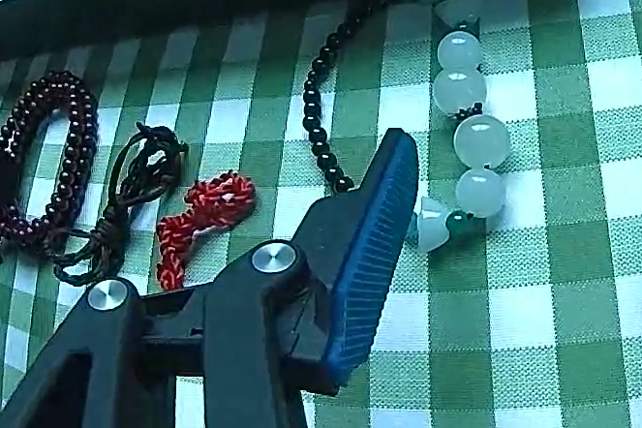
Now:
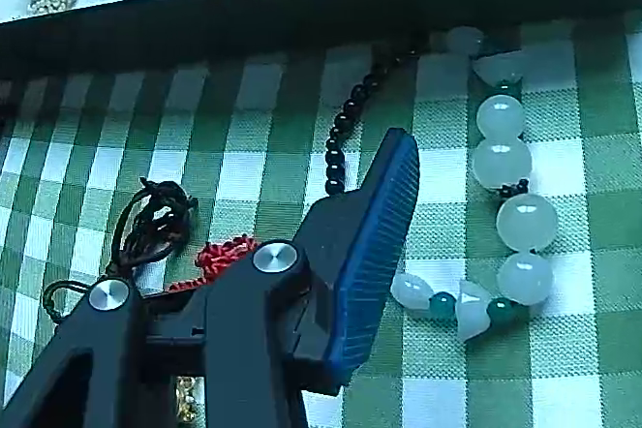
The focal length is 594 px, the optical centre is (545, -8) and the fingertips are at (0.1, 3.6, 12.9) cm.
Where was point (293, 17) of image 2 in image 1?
out of view
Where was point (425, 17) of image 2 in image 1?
out of view
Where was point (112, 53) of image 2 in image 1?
[111, 25]
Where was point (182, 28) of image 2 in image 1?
out of view
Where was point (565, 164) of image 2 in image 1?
[518, 92]
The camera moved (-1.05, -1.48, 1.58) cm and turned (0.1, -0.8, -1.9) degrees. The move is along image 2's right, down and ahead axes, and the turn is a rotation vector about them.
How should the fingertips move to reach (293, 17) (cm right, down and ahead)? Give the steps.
In image 1: out of view, so can't triangulate
Depth by eye ≈ 15.1 cm
Right of the camera ≈ -6.8 cm
Down from the camera ≈ 0.7 cm
Offset = (right, down, depth) - fingertips = (-6.8, 0.7, 15.1) - (0.1, 3.6, 12.9) = (-6.9, -2.9, 2.2) cm
If I closed now, would that point be between the fingertips? no
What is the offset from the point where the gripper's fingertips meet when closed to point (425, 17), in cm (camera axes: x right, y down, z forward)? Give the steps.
In image 1: out of view, so can't triangulate
Depth by eye ≈ 15.6 cm
Right of the camera = (x - centre x) × depth / focal length = (425 - 545) × 15.6 / 594 = -3.2 cm
Down from the camera = (y - centre y) × depth / focal length = (17 - (-8)) × 15.6 / 594 = 0.7 cm
Offset = (right, down, depth) - fingertips = (-3.2, 0.7, 15.6) - (0.1, 3.6, 12.9) = (-3.3, -2.9, 2.7) cm
If I closed now, would that point be between the fingertips? no
